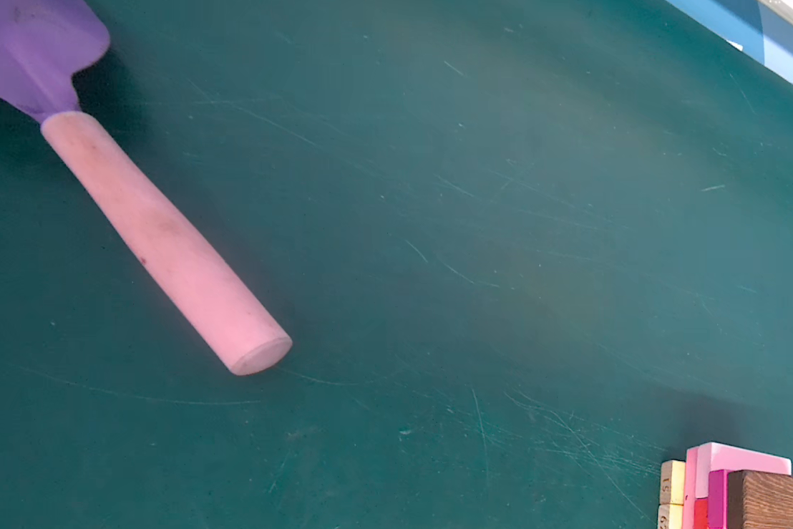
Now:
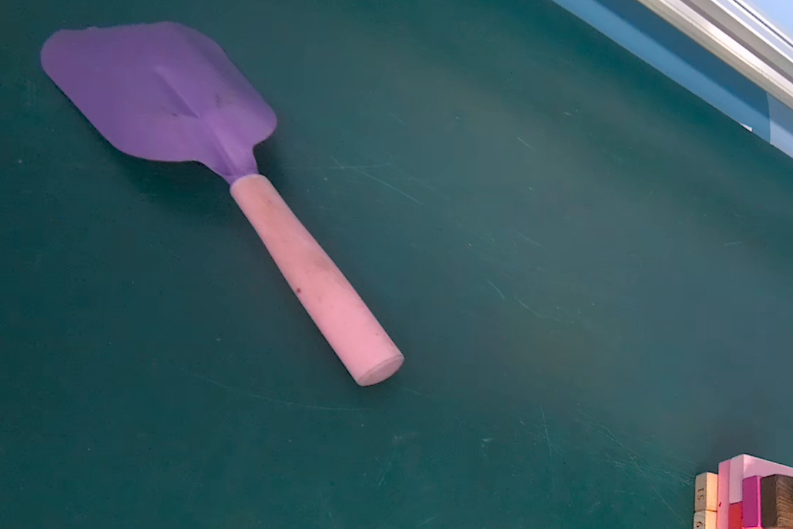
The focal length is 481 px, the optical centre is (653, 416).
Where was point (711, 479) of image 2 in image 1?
[678, 468]
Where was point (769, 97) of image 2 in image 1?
[762, 7]
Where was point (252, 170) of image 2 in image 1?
[71, 105]
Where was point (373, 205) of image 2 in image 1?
[255, 150]
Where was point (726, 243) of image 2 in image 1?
[706, 189]
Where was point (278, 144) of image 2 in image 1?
[126, 72]
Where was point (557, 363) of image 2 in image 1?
[495, 338]
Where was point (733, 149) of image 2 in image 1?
[719, 74]
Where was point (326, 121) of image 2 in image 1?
[189, 42]
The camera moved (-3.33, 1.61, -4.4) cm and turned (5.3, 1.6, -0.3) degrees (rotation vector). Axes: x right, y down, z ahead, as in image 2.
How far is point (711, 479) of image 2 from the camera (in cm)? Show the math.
Same point in image 1: (678, 468)
Lens distortion: small
Corrected for the turn = (678, 468) rotated by (-5.3, -1.6, 0.3) degrees = (664, 514)
Parallax in x = 664 - 711 = -47 px
Pixels from centre = 664 - 653 = 11 px
Depth = (focal length * move right - pixels from centre * move ahead) / parallax = (481 * (-3.33) - 11 * (-4.4)) / (-47) = (-1601.73 - (-48.4)) / (-47) = -1553.33 / (-47) = 33.0 cm
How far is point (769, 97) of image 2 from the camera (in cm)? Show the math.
Same point in image 1: (762, 7)
Lens distortion: small, but non-square pixels can throw off triangulation
Depth by eye: about 44.6 cm
